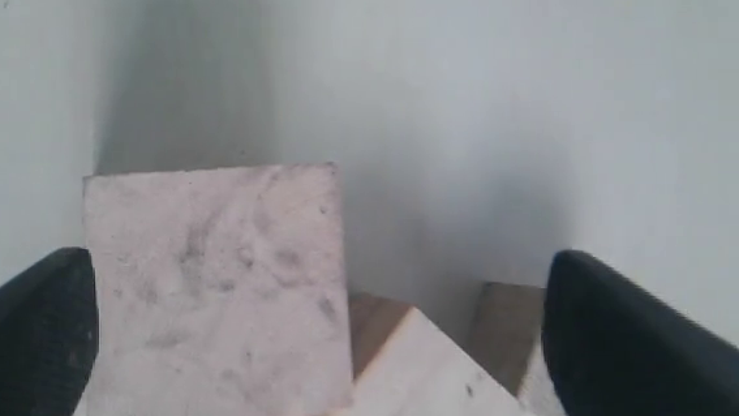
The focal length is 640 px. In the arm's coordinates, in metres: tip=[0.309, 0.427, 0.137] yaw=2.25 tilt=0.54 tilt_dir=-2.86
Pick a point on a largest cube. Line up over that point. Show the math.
Largest cube: at (215, 292)
Going straight down, the gripper lands at: (255, 258)
Gap right in the picture ≈ -0.011 m
Gap up in the picture ≈ -0.009 m
Picture right, in the arm's axes = (cos(yaw), sin(yaw)) = (cos(2.25), sin(2.25)) = (-0.628, 0.778)
Picture up, in the arm's axes = (-sin(yaw), cos(yaw)) = (-0.778, -0.628)
Move = gap right × picture right + gap up × picture up = -0.011 × (-0.628, 0.778) + (-0.009) × (-0.778, -0.628) = (0.014, -0.003) m
New position = tip + move = (0.309, 0.427) + (0.014, -0.003) = (0.323, 0.424) m
Distance to move = √(0.014² + (-0.003)²) = 0.014 m
Already lined up (within 0.02 m)? 0.014 < 0.02, so yes
